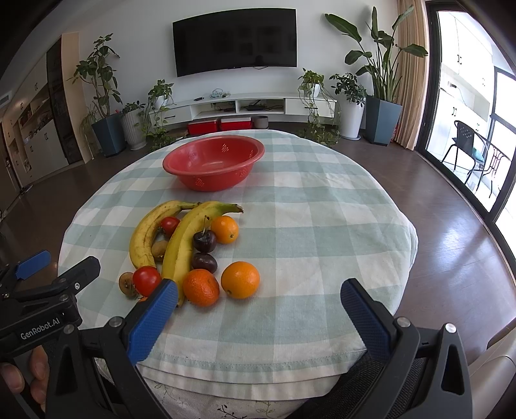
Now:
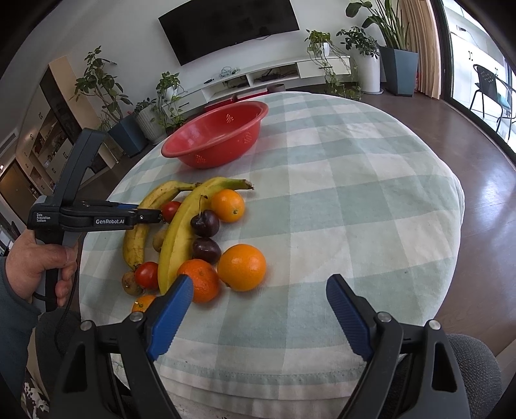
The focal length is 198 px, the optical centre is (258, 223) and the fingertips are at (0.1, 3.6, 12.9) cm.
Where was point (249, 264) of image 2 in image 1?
[249, 277]
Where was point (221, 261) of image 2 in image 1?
[225, 273]
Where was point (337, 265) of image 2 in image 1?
[312, 285]
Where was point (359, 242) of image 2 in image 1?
[328, 270]
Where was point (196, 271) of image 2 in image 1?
[205, 279]
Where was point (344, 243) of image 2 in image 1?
[317, 270]
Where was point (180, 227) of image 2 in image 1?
[182, 240]
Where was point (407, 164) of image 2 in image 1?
[371, 214]
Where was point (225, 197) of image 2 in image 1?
[224, 222]
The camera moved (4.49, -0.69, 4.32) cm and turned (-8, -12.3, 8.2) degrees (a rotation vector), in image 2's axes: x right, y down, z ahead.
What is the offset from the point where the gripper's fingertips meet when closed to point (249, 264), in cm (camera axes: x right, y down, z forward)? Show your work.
Match in image 1: (249, 277)
Lens distortion: small
With the camera's turn undone = (249, 277) rotated by (8, 12.3, -8.2) degrees = (297, 247)
Shift in x = 297 − 249 = 48 px
Pixels from centre = 297 − 258 = 39 px
Depth = (focal length × move right − pixels from centre × move ahead) / shift = (198 × 4.49 − 39 × 4.32) / 48 = (889.02 − 168.48) / 48 = 720.54 / 48 = 15.0 cm
Right of the camera = (x − centre x) × depth / focal length = (249 − 258) × 15.0 / 198 = -0.7 cm
Down from the camera = (y − centre y) × depth / focal length = (264 − 223) × 15.0 / 198 = 3.1 cm
Offset = (right, down, depth) − fingertips = (-0.7, 3.1, 15.0) − (0.1, 3.6, 12.9) = (-0.8, -0.5, 2.1) cm
Between the fingers? no
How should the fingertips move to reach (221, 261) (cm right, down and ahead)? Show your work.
Match in image 1: (225, 273)
Lens distortion: small
With the camera's turn undone = (225, 273) rotated by (8, 12.3, -8.2) degrees = (273, 245)
Shift in x = 273 − 221 = 52 px
Pixels from centre = 273 − 258 = 15 px
Depth = (focal length × move right − pixels from centre × move ahead) / shift = (198 × 4.49 − 15 × 4.32) / 52 = (889.02 − 64.8) / 52 = 824.22 / 52 = 15.9 cm
Right of the camera = (x − centre x) × depth / focal length = (221 − 258) × 15.9 / 198 = -3.0 cm
Down from the camera = (y − centre y) × depth / focal length = (261 − 223) × 15.9 / 198 = 3.1 cm
Offset = (right, down, depth) − fingertips = (-3.0, 3.1, 15.9) − (0.1, 3.6, 12.9) = (-3.1, -0.5, 3.0) cm
Between the fingers? no
